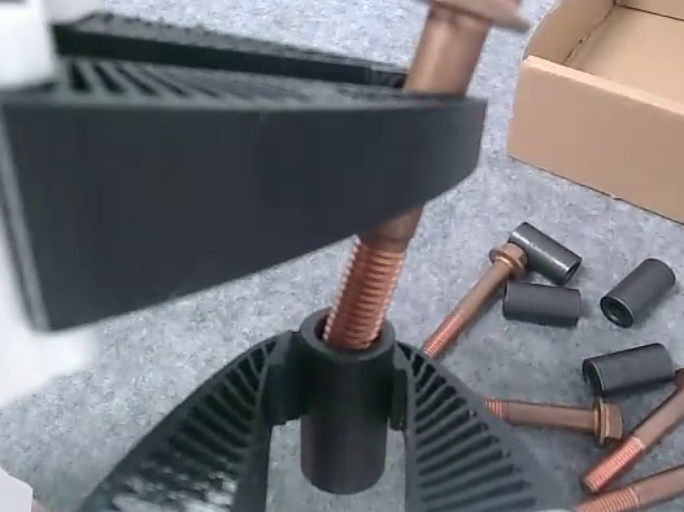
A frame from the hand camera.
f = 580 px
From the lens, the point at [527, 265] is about 29.5 centimetres away.
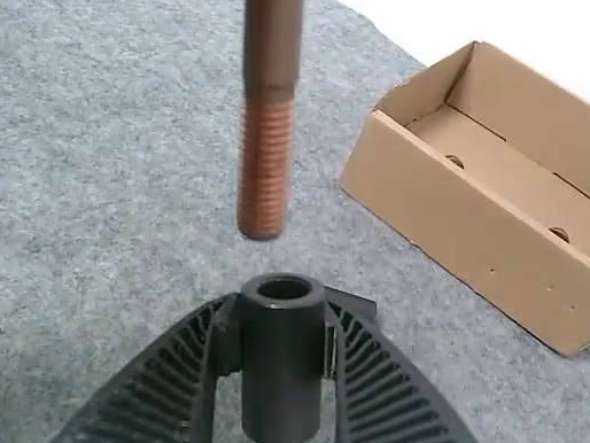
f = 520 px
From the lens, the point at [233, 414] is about 24.8 centimetres away.
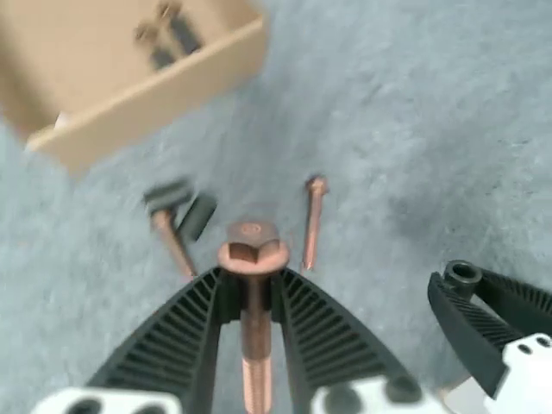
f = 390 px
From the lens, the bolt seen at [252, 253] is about 11.8 centimetres away.
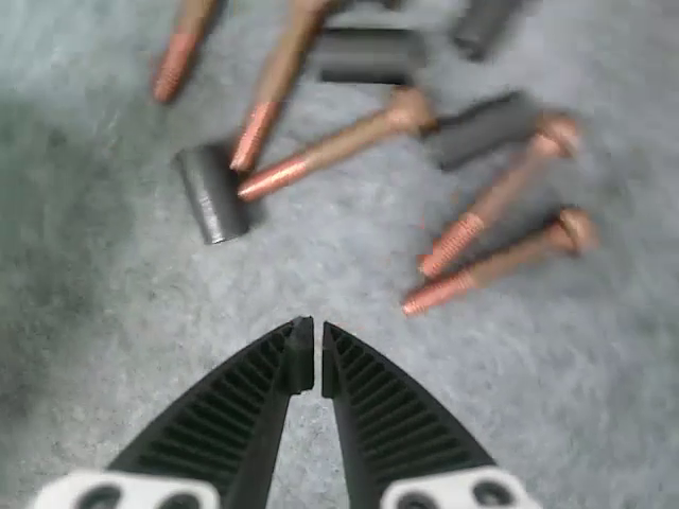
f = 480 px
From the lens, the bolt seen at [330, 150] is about 17.3 centimetres away.
